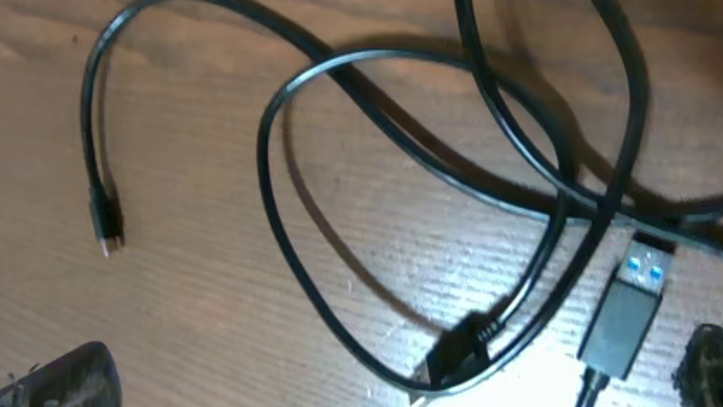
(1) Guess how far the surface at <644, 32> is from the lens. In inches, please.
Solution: It's about 5.8 inches away.
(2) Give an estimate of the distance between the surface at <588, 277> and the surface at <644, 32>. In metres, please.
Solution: My estimate is 0.071 metres.
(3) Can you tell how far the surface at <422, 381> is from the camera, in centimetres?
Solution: 19.5 centimetres, roughly.
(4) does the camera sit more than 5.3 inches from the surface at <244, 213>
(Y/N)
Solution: Y
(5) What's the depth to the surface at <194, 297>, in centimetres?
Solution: About 24.3 centimetres from the camera.
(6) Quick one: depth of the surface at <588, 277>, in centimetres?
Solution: Around 16.5 centimetres.
